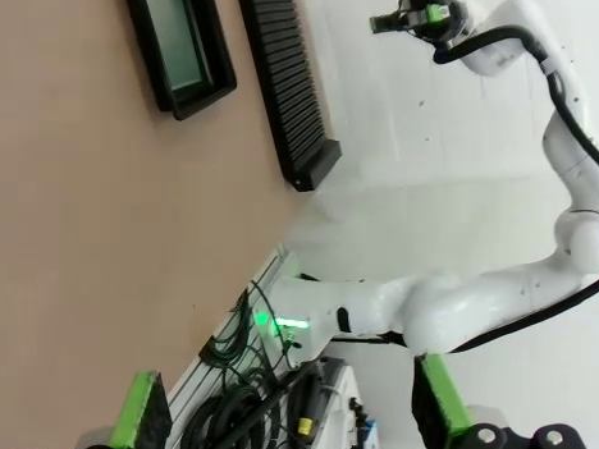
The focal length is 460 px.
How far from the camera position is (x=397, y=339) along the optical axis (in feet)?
2.948

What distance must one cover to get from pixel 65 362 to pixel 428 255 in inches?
74.23

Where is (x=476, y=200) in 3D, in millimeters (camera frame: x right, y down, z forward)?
(746, -103, 1853)

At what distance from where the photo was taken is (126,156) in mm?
413

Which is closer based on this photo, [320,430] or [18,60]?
[18,60]

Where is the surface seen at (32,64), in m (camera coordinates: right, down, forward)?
(-0.211, -0.127, 0.309)

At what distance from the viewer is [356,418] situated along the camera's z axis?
1.205 metres

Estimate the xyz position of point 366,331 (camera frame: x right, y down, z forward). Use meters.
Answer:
(0.134, 0.215, 0.904)

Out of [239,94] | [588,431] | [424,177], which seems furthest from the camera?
[588,431]

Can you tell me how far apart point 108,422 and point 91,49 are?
13.21 inches

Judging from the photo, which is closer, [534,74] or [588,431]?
[534,74]

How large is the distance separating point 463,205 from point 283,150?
137.6 centimetres

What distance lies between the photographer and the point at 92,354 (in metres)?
0.360

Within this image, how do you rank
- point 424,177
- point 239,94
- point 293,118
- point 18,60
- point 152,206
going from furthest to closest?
point 424,177
point 293,118
point 239,94
point 152,206
point 18,60

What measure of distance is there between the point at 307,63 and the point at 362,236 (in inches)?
54.33

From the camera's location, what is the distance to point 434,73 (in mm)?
1697

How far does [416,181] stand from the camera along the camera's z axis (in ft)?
6.291

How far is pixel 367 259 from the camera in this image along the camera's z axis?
2.161 meters

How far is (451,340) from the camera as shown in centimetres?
81.0

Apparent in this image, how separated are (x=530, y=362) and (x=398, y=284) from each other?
171.6 cm

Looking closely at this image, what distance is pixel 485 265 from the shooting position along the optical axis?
1.984 metres

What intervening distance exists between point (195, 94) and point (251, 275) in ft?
0.833

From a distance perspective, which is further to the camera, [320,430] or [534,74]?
[534,74]
